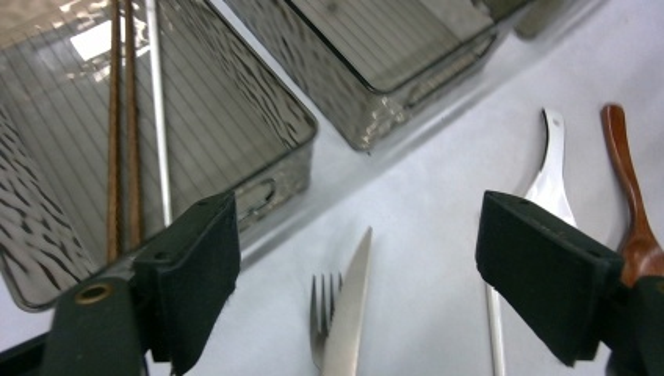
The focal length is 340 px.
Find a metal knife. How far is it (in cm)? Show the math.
Pixel: (342, 345)
Opposite edges: (337, 300), (363, 303)
Span in pixels = √((363 − 337)² + (303 − 300)²) = 26 px
Actual span ≈ 1.6 cm
Distance from the camera = focal length × actual span ÷ span in pixels = 340 × 1.6 ÷ 26 = 20.9 cm
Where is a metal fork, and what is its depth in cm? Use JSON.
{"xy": [321, 312], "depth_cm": 21.8}
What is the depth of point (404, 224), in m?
0.24
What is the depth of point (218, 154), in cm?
25.0
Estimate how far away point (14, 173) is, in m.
0.20
